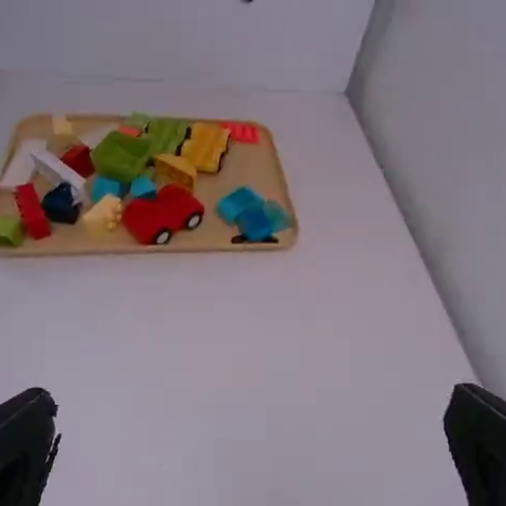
If the camera had to face the red car squarely, which way would it rotate, left or right? left
Suppose the block @ (x=1, y=231) gets towed away from the red car. Which side of the block @ (x=1, y=231) is at the front, left or right? left
Which side should I shove the block @ (x=1, y=231) from, left or right, so it slides out of the frame across the closer side edge? right
